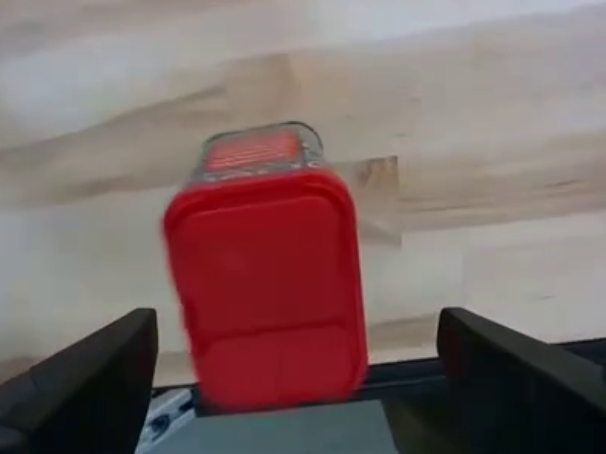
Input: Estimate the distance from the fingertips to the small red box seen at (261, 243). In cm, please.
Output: approx. 2.5 cm
